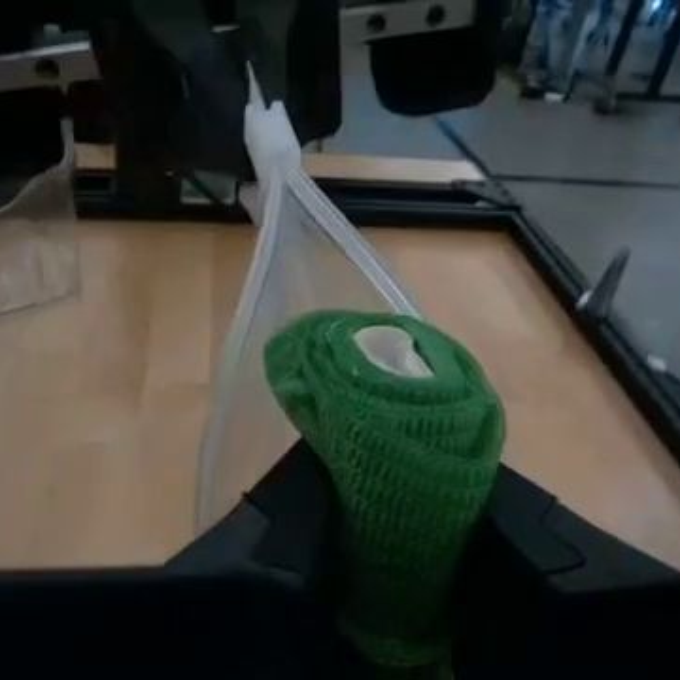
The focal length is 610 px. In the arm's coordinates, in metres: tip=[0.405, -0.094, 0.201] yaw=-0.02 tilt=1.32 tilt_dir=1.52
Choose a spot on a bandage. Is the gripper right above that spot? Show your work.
Bandage: at (386, 433)
Going straight down, the gripper lands at: (380, 447)
Error right in the image ≈ -0.005 m
Error up in the image ≈ -0.021 m, after correcting for the viewing angle (in raw pixels, the point is above the landing spot)
Image right, in the arm's axes = (cos(yaw), sin(yaw)) = (cos(-0.02), sin(-0.02)) = (1.000, -0.020)
Image up, in the arm's axes = (-sin(yaw), cos(yaw)) = (0.020, 1.000)
Move = error right × image right + error up × image up = -0.005 × (1.000, -0.020) + (-0.021) × (0.020, 1.000) = (-0.005, -0.021) m
Goal = tip + move = (0.405, -0.094) + (-0.005, -0.021) = (0.400, -0.115) m
Distance to move = √((-0.005)² + (-0.021)²) = 0.022 m
Lined up (within 0.02 m)? 0.022 ≥ 0.02, so no
